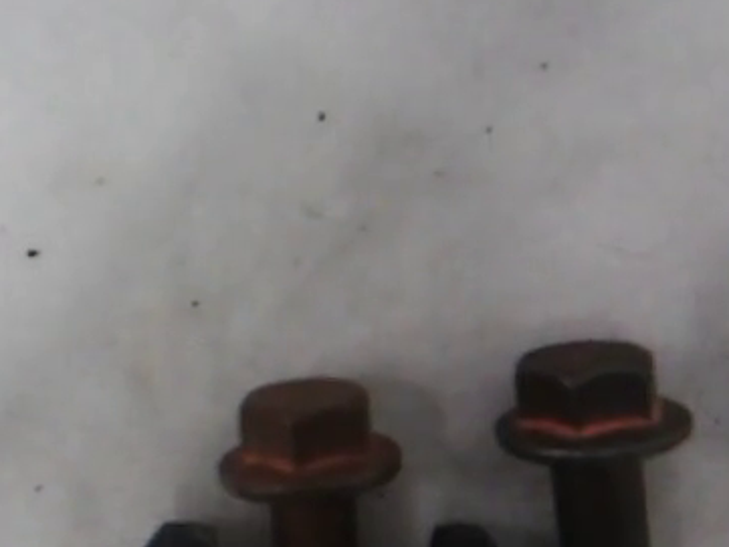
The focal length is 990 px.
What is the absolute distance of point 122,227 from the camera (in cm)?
11.6

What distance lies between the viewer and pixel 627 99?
0.115 m

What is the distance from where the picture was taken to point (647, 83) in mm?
115

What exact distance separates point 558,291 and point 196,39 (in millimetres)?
51

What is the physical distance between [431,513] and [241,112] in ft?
0.172

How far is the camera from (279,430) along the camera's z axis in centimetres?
10.7

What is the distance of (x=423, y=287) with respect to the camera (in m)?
0.117

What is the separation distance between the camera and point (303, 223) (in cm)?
11.6

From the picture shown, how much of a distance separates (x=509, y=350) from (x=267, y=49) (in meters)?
0.045

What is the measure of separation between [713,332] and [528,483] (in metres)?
0.027

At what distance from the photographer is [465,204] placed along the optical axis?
116 millimetres

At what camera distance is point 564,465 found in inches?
4.19

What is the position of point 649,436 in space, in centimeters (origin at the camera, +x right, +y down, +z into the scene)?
(3.0, 1.7, 10.6)

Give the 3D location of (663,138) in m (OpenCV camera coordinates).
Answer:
(0.033, -0.015, 0.115)

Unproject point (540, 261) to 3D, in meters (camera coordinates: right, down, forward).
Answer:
(0.020, -0.001, 0.116)

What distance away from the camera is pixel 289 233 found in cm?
11.6

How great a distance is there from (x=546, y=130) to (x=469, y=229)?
0.55 inches
